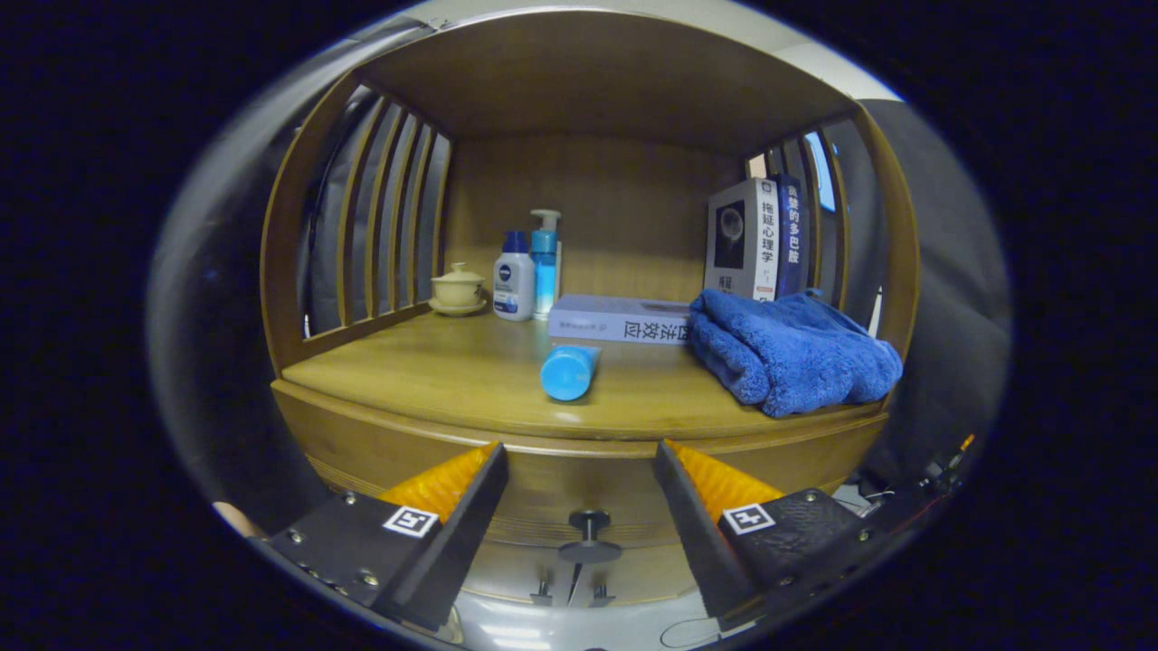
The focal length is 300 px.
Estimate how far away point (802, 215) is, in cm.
27.1
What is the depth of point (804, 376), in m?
0.15
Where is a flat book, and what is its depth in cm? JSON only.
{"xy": [621, 318], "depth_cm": 32.5}
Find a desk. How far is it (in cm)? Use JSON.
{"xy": [452, 379], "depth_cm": 20.3}
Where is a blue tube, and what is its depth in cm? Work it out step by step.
Position in the image: (568, 372)
Edge pixels: (541, 366), (593, 378)
Span in the image = √((593 - 541)² + (378 - 366)²) = 53 px
Real span ≈ 3.2 cm
Distance from the camera = focal length × real span / span in the image = 300 × 3.2 / 53 = 18.1 cm
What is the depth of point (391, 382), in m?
0.18
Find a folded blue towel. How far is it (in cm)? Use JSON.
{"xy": [792, 348], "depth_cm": 15.9}
